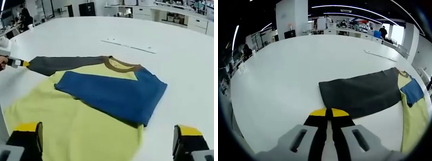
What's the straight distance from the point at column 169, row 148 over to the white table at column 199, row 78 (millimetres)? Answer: 278mm
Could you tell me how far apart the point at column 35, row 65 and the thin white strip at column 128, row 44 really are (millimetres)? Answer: 458mm
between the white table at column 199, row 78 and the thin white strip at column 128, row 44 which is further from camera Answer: The thin white strip
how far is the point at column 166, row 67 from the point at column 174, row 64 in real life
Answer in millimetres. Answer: 43mm
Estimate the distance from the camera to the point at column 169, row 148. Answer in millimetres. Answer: 177mm
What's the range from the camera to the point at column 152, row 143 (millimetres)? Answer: 198mm
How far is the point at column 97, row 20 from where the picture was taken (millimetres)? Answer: 982mm
